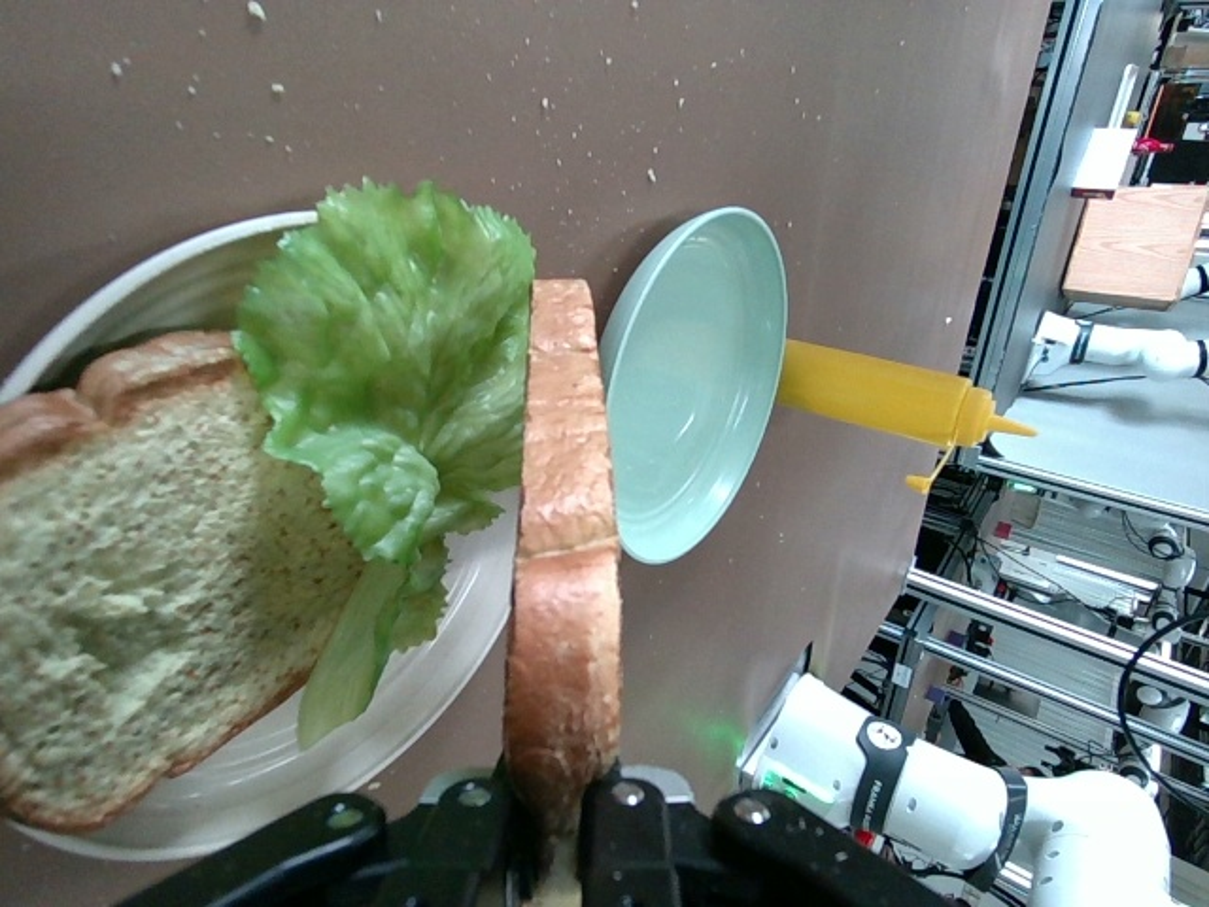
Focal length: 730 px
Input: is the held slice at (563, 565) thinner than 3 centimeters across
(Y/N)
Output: Y
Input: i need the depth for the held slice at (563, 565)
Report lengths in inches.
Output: Approx. 4.8 inches
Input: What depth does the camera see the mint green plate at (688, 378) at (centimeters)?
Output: Approx. 44.1 centimeters
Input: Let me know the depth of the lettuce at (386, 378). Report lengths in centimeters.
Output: Approx. 20.3 centimeters
